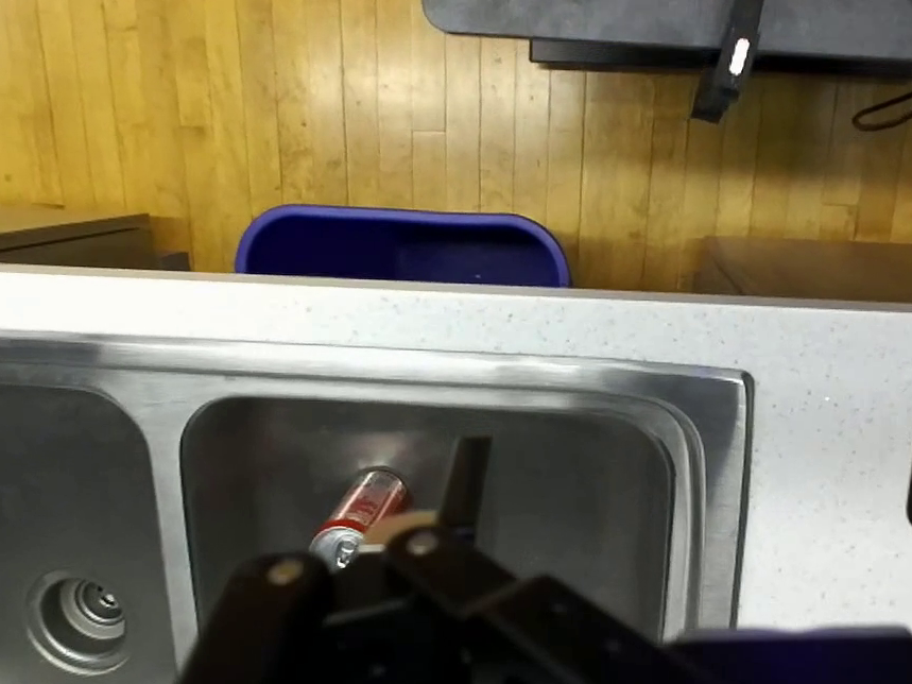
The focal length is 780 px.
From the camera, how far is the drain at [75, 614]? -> 736 millimetres
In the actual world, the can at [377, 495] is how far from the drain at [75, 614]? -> 324 millimetres
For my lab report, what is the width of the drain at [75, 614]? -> 88 millimetres
